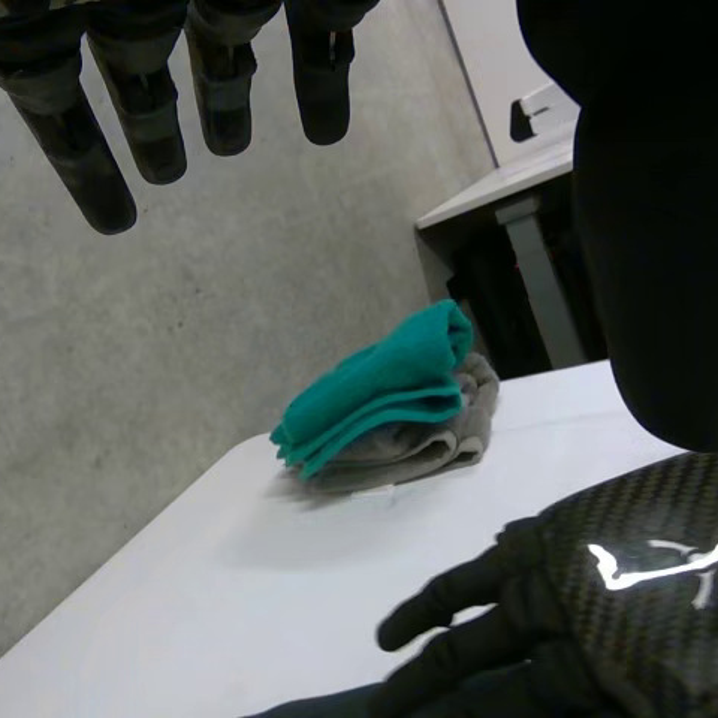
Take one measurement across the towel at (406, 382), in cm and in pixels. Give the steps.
Real size ≈ 23.4 cm
Opposite edges: (287, 462), (471, 340)
Size in pixels = √((471 - 287)² + (462 - 340)²) = 221 px
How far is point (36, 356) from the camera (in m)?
0.703
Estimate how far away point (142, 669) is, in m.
0.470
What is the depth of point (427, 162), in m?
1.909
